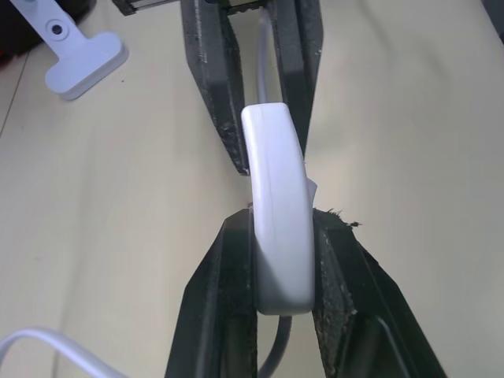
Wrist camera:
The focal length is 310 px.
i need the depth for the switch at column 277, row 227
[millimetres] Approximately 73 mm.
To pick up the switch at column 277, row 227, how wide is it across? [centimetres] My estimate is 1.4 cm.
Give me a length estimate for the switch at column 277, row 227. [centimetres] Maybe 5.5 cm.
